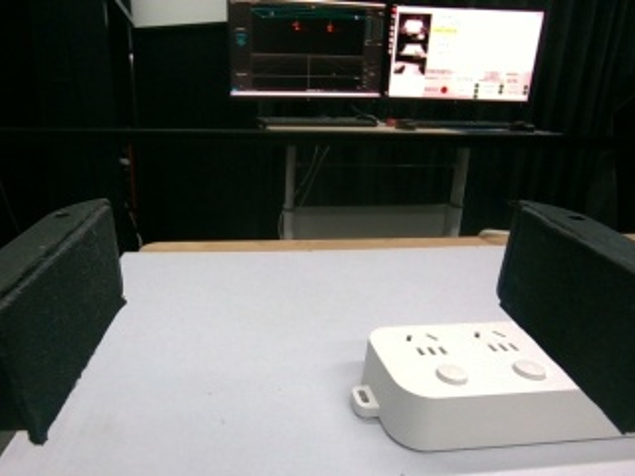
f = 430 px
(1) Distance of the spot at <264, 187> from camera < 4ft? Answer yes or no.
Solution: No
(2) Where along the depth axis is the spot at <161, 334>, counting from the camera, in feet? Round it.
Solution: The camera is 1ft from the spot at <161, 334>.
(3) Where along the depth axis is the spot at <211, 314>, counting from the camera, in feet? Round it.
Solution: 1ft from the camera.
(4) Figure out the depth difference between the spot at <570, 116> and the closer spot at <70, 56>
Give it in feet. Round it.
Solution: About 4ft further away.
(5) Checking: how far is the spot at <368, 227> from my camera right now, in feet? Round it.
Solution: Around 7ft.
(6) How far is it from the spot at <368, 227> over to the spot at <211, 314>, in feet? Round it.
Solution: 6ft or so.
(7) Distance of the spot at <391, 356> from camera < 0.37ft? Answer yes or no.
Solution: No
